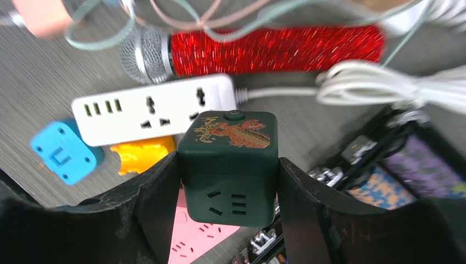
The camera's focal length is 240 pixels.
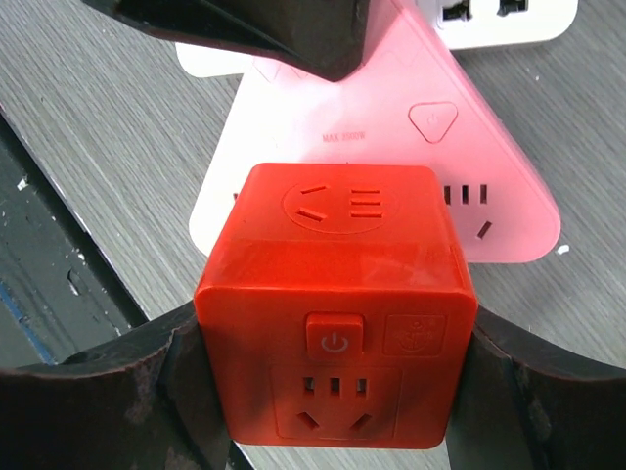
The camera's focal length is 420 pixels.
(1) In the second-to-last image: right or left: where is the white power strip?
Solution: left
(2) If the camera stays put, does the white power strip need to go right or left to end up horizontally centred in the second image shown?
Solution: left
